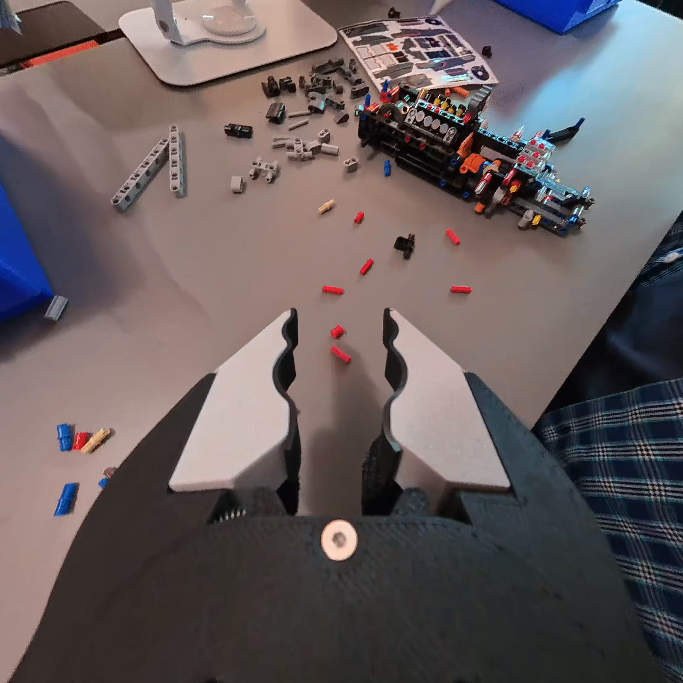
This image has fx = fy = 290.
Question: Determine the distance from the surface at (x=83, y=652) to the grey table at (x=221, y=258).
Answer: around 226 mm

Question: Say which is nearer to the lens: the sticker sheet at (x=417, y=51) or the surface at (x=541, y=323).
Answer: the surface at (x=541, y=323)

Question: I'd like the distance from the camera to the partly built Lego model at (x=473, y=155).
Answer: around 261 mm

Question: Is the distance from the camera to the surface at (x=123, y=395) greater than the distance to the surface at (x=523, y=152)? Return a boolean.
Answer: false

